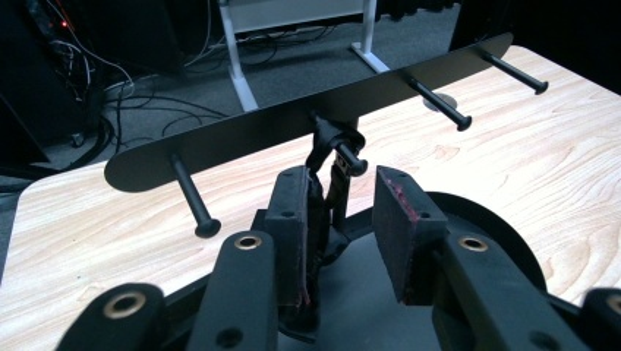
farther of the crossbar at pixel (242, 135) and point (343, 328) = point (343, 328)
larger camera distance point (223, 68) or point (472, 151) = point (223, 68)
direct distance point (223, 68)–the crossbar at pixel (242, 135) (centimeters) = 173.4
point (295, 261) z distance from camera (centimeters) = 7.7
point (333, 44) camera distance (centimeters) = 187.4
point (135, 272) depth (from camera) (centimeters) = 29.9
